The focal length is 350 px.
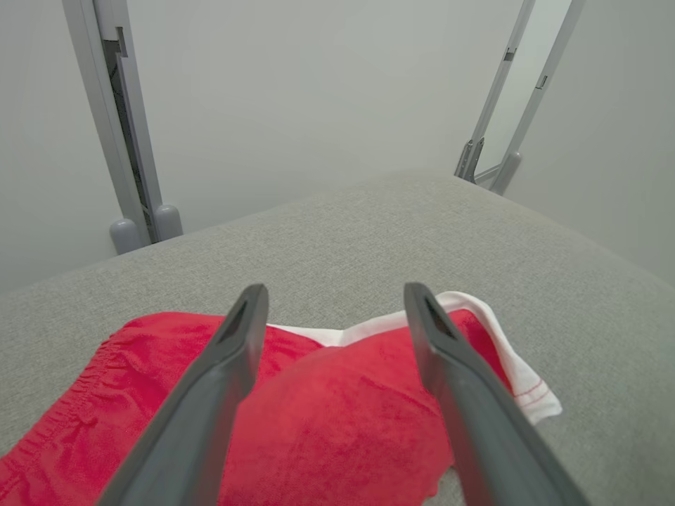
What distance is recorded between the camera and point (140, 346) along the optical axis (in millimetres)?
198

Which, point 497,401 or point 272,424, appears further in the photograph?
point 272,424

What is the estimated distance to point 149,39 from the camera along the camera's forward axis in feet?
1.444

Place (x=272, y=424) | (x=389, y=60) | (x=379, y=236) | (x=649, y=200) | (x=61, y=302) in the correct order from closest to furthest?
(x=272, y=424) → (x=61, y=302) → (x=379, y=236) → (x=389, y=60) → (x=649, y=200)

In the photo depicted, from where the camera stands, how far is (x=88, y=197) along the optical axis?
0.493 m

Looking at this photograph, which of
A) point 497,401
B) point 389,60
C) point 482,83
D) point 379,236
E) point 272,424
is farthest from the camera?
point 482,83

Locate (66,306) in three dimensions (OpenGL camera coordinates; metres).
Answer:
(-0.203, -0.040, -0.261)

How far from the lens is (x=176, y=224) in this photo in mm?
616

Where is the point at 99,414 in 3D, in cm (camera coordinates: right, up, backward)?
(-12.1, -8.3, -17.8)

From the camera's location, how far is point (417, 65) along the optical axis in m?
0.772

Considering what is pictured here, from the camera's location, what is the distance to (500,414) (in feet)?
0.202

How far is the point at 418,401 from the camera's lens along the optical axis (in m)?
0.159

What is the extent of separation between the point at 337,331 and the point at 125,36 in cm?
45.6

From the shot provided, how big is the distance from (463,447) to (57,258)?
0.625 metres

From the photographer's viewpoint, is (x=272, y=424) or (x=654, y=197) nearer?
(x=272, y=424)

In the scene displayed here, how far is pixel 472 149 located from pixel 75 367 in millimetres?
1139

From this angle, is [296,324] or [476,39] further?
[476,39]

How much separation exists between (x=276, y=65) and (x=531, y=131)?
78.3cm

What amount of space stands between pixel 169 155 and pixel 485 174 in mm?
1004

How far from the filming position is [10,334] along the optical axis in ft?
0.773

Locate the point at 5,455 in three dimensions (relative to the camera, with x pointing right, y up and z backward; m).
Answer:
(-0.163, -0.100, -0.166)

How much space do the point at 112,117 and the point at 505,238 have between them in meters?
0.535

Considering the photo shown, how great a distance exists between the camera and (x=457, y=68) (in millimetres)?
863
